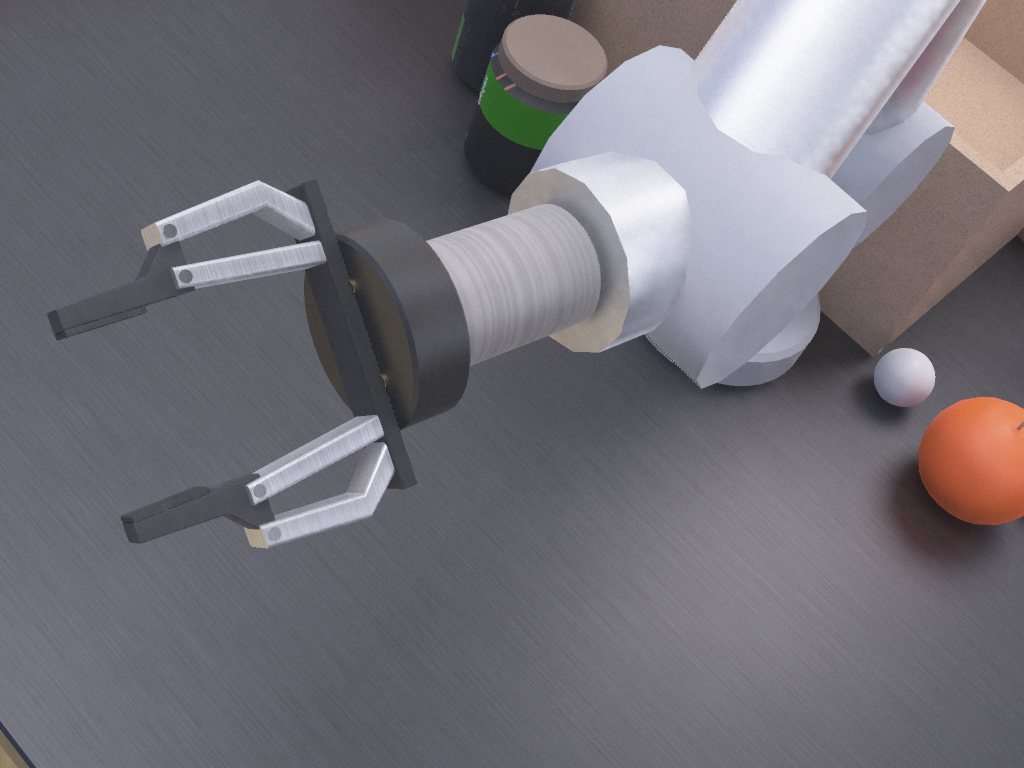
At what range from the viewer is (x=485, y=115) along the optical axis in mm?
863

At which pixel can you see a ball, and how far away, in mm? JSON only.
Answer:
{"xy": [904, 377], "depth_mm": 851}

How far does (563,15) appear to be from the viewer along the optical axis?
90.0 cm

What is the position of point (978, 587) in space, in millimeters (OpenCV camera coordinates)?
(293, 128, 809)

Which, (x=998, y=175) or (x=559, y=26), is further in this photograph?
(x=559, y=26)

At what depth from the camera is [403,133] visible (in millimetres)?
909

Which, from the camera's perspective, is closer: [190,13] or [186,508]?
[186,508]

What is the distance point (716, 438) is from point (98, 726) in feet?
1.341

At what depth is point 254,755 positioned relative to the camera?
24.90 inches

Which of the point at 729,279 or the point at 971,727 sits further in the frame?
the point at 971,727

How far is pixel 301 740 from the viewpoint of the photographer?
2.109 ft

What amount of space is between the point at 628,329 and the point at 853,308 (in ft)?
1.468

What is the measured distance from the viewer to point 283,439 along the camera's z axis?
2.428ft

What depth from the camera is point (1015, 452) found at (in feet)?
2.568

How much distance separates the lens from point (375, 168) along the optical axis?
882 mm

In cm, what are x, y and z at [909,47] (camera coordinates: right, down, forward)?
(15.8, -13.4, 51.1)

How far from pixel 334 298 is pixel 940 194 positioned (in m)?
0.496

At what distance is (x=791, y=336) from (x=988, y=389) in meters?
0.174
